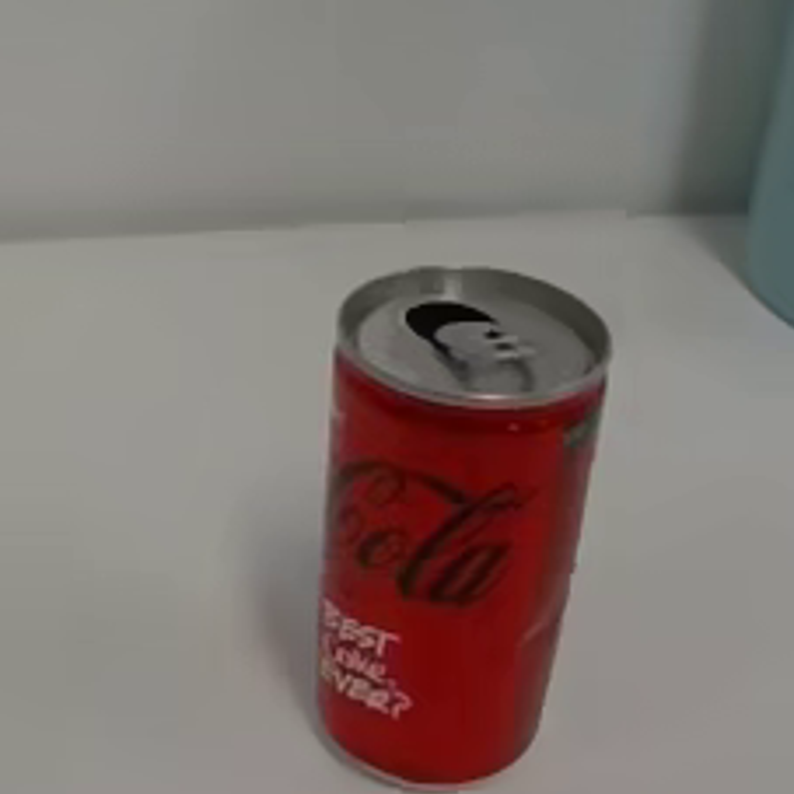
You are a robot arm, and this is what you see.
gripper opening for the can: 51 millimeters.
camera depth of the can: 249 millimeters.
